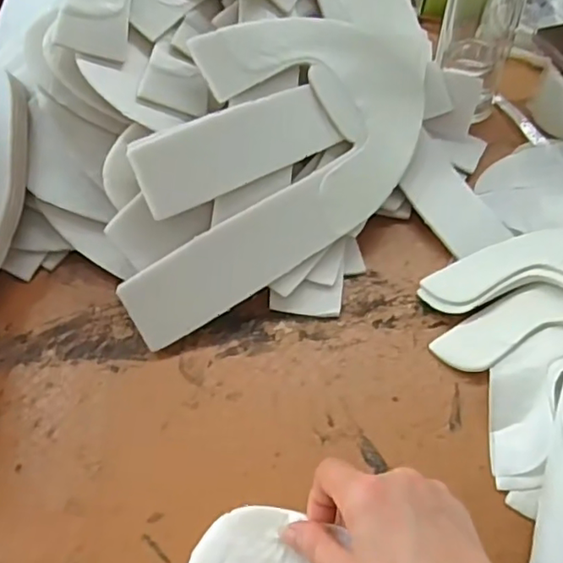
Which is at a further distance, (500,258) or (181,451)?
(500,258)

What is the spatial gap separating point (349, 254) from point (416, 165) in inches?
4.44

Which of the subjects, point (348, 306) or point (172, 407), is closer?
point (172, 407)

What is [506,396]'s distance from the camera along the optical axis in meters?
0.408

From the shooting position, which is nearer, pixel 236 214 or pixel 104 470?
pixel 104 470

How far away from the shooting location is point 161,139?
0.432 meters

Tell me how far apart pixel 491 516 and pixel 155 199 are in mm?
313

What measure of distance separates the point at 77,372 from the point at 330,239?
0.718 ft

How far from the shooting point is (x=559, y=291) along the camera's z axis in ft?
1.439

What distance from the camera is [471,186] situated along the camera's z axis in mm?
544

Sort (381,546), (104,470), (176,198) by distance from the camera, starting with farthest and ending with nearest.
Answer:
(176,198)
(104,470)
(381,546)

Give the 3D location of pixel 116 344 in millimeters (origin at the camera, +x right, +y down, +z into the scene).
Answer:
(-127, 48, 451)

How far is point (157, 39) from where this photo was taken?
46.6 cm

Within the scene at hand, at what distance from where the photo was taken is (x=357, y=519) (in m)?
0.298

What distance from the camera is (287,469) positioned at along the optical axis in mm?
389

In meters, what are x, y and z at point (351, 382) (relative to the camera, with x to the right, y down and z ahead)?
(0.051, 0.073, 0.426)

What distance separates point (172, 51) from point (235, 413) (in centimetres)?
28.9

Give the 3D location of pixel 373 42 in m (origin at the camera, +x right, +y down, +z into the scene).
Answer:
(0.082, -0.214, 0.528)

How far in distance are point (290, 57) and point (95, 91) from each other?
158 mm

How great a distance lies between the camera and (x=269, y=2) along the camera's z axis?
0.491m

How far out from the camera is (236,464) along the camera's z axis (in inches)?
15.48

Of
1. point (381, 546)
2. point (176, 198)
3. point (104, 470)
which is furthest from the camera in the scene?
point (176, 198)

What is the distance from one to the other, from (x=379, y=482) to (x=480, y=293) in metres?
0.201
